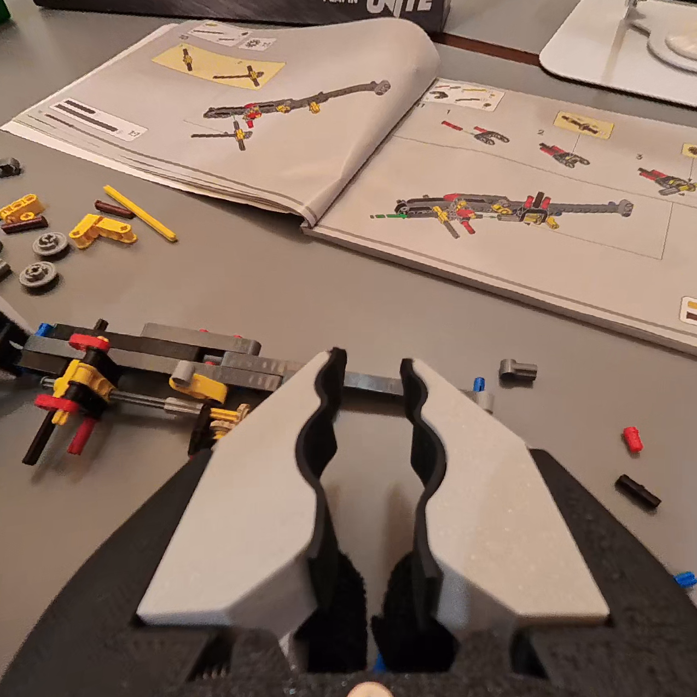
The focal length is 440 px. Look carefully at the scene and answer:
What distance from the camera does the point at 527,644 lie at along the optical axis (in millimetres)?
55

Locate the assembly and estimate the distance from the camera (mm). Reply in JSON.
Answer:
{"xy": [171, 354], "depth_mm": 203}

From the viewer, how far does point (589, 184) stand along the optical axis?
0.907 feet

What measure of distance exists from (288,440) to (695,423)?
0.18 m

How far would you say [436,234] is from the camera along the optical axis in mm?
256

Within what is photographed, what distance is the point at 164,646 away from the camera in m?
0.06

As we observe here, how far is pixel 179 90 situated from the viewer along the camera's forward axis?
0.38m

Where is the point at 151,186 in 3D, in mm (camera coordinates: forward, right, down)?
(307, -124, -98)

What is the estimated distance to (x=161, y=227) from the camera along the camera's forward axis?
275mm

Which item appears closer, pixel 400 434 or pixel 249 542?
pixel 249 542

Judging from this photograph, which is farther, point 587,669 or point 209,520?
point 209,520

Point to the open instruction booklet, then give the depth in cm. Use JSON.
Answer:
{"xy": [535, 224], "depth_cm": 25.8}

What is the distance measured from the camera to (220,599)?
0.203ft

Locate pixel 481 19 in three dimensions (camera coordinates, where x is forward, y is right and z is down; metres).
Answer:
(0.433, 0.121, -0.288)

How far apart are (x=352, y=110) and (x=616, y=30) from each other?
0.27 metres

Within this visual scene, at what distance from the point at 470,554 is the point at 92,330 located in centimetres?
20.4

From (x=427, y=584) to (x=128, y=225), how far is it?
0.880ft

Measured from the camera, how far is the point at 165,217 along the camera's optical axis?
288mm
